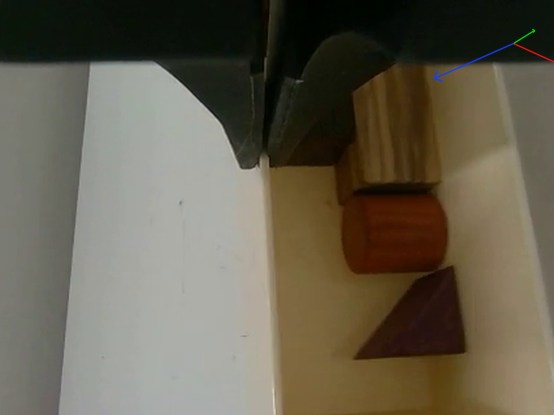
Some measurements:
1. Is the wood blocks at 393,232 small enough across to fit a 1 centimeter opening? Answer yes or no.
no
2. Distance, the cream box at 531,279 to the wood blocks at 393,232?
4.2 centimeters
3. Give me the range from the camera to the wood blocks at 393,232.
16.3 centimeters
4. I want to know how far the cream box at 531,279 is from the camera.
13.5 centimeters
